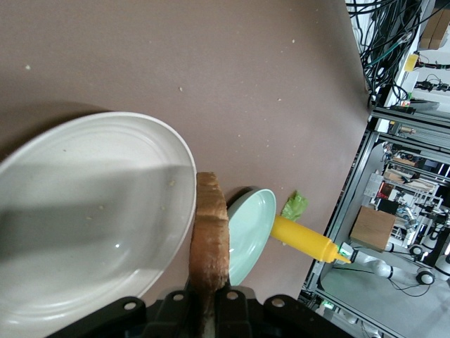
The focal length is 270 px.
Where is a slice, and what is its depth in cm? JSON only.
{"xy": [209, 239], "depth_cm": 12.2}
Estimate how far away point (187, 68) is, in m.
0.265
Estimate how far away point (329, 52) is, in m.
0.555
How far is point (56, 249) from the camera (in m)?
0.209
